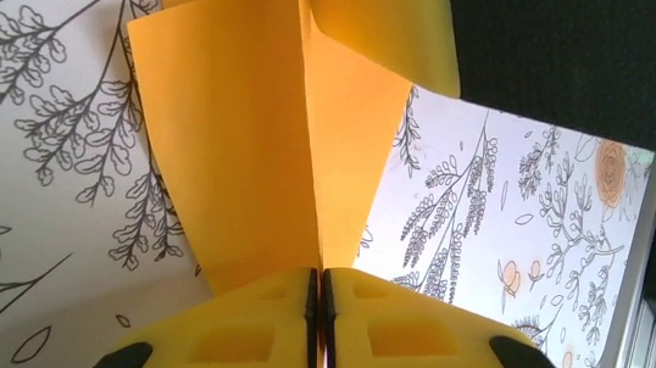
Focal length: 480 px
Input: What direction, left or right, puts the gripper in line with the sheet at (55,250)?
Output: left
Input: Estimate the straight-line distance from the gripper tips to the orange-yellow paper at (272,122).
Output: 34 mm
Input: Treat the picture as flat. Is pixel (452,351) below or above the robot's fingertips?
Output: below
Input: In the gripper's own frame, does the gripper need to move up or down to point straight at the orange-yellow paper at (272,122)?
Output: up
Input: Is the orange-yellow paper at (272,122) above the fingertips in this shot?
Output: yes
